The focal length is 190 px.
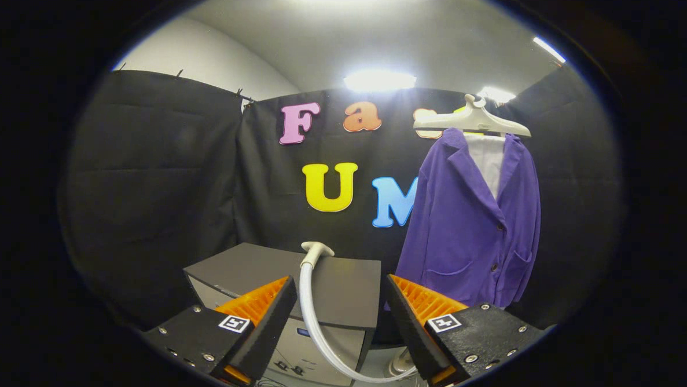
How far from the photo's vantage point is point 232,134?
107.5 centimetres

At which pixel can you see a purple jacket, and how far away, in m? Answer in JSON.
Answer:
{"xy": [474, 226], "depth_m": 0.369}

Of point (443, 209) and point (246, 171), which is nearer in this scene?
point (443, 209)

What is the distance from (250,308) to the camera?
8.6cm

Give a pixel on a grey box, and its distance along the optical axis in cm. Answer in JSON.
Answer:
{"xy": [346, 292], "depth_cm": 37.5}

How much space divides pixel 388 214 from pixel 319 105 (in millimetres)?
866

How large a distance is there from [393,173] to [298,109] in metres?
0.750

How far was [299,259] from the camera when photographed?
21.14 inches

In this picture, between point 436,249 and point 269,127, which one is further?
point 269,127

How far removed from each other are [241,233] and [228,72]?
5.023 ft

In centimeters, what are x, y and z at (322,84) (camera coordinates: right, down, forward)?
(-32.3, -200.2, 255.3)

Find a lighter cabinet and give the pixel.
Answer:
(303,347)

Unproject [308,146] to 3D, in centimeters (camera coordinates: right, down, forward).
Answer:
(-20.1, -31.2, 106.3)

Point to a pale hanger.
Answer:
(471, 120)

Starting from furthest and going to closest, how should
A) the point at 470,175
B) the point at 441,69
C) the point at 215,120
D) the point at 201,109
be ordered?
1. the point at 441,69
2. the point at 215,120
3. the point at 201,109
4. the point at 470,175

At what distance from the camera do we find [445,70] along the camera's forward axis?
1.853 meters

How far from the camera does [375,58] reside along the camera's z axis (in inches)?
73.44

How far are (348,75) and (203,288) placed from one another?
308.4cm

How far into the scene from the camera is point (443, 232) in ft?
1.298

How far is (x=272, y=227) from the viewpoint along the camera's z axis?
1.063m

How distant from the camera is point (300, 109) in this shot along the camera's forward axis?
108.6 cm
